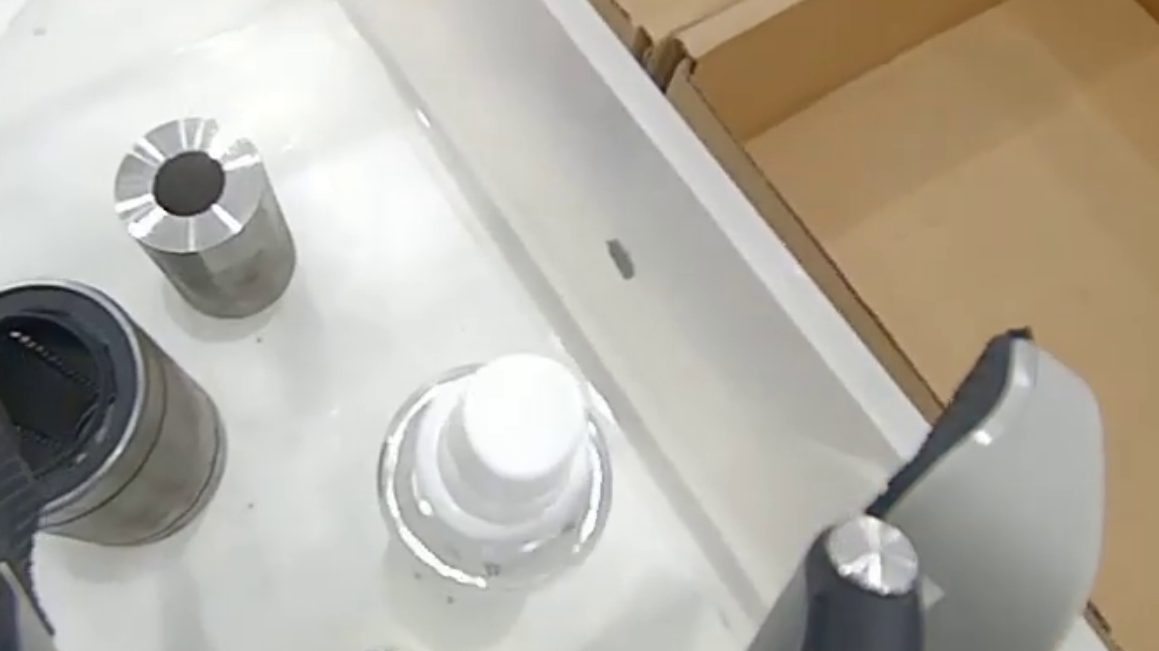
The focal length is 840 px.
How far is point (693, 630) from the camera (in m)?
0.219
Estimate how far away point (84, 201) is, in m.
0.260
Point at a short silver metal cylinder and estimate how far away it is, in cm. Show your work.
Pixel: (194, 199)
Edge pixels: (145, 134), (279, 297)
Span in pixels = sqrt((279 - 145)**2 + (297 - 134)**2) = 211 px
Actual span ~ 5.7 cm
Distance from the camera = focal length * actual span / span in pixels = 840 * 5.7 / 211 = 22.7 cm
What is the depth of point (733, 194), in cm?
15.5
